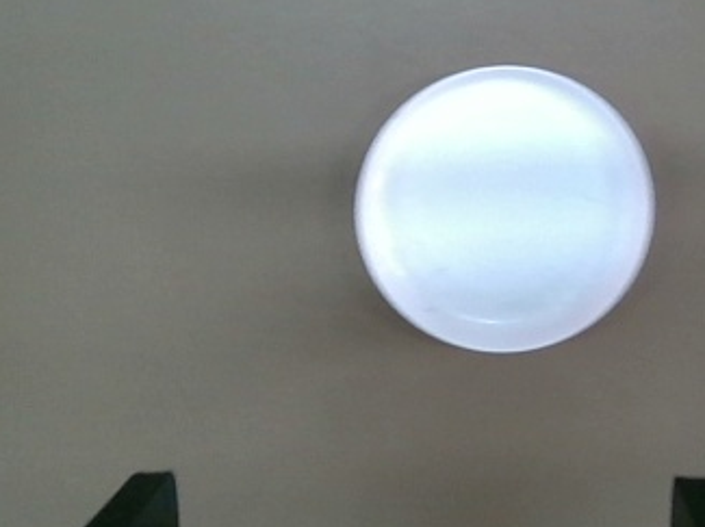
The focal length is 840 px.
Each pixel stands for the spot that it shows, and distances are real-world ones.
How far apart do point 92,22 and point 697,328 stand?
433 millimetres

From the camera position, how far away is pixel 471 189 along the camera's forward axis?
52.6cm

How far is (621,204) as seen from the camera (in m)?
0.514

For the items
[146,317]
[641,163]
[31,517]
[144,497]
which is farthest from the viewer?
[31,517]

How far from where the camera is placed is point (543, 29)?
501 mm

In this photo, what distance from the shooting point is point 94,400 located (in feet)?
1.963

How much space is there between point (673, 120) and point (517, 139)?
0.334ft

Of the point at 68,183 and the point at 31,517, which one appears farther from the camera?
the point at 31,517

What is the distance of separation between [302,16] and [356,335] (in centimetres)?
20.8

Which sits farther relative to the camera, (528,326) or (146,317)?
(146,317)

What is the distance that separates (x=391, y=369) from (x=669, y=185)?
0.220 metres

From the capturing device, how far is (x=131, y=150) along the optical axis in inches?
21.68

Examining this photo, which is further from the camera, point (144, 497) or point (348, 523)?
point (348, 523)

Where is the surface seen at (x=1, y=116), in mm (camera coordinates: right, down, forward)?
(-215, -93, 554)

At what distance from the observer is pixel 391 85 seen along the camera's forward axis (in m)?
0.521

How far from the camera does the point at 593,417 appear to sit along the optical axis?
22.23 inches

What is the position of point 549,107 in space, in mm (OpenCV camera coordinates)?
(122, -97, 504)

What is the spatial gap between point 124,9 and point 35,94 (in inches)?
3.05

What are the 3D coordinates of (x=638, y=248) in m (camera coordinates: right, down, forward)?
(0.182, -0.009, 0.516)

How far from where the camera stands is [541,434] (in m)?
0.572

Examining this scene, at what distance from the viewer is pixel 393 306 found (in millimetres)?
559

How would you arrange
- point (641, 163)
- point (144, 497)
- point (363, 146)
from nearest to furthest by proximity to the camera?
point (144, 497)
point (641, 163)
point (363, 146)

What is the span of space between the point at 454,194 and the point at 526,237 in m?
0.054
